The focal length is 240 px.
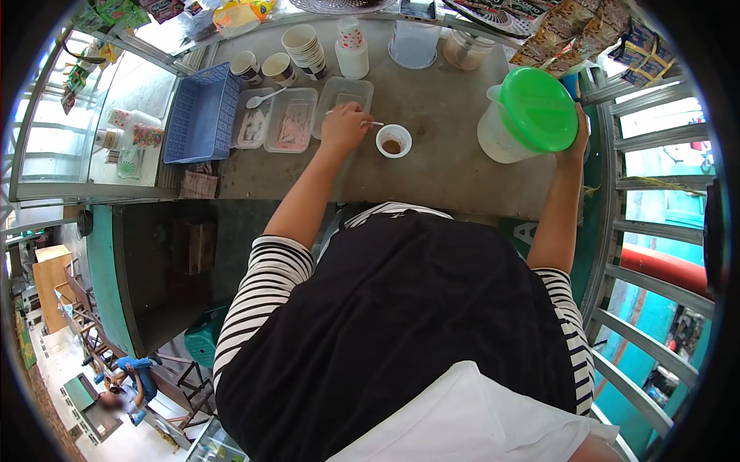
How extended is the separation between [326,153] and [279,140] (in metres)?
0.220

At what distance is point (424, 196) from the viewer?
536 millimetres

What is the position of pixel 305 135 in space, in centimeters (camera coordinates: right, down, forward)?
(-13.4, -25.1, 52.9)

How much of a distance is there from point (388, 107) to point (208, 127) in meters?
0.552

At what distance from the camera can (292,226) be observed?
14.65 inches

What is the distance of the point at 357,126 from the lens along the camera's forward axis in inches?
16.74

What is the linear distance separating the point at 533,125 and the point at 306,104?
0.507 meters

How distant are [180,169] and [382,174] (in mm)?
601

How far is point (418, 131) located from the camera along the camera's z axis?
0.514 meters

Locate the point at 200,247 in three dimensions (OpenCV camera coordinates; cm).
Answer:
(-104.4, 6.0, 128.8)

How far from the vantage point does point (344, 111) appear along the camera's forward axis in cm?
41.9

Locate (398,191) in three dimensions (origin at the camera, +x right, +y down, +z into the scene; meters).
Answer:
(0.087, -0.108, 0.539)

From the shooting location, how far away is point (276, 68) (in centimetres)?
47.8

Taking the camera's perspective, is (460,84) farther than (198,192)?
No

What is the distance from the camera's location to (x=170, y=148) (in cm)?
48.6

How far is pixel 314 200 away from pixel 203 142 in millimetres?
489

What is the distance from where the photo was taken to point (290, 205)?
0.382 metres

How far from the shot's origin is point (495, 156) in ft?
1.498

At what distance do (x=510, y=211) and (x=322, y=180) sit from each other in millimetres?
465
